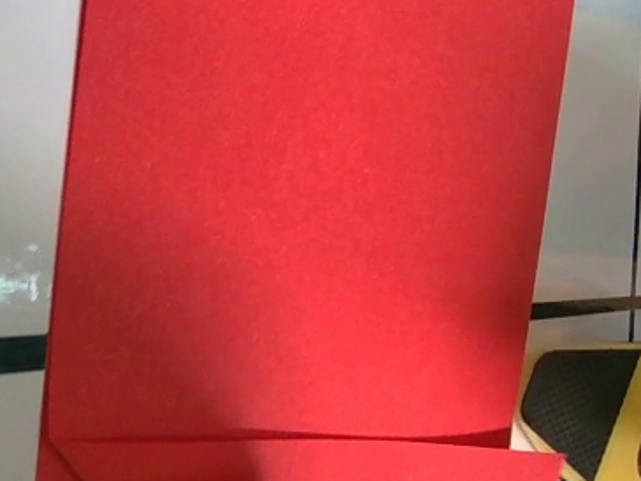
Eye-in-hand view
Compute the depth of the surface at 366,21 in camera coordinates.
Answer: Approx. 11.0cm
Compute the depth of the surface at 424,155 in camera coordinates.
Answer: Approx. 12.2cm
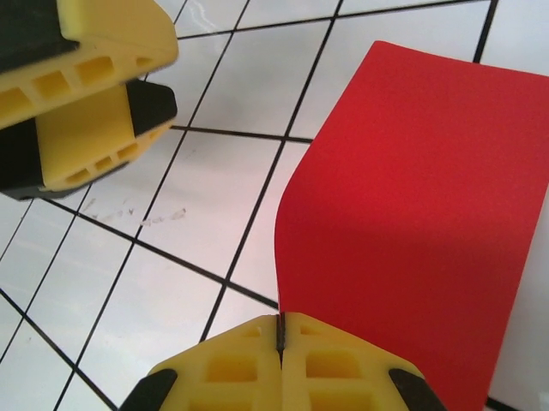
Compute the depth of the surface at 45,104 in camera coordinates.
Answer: Approx. 8.9cm
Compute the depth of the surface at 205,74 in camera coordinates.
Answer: Approx. 29.7cm
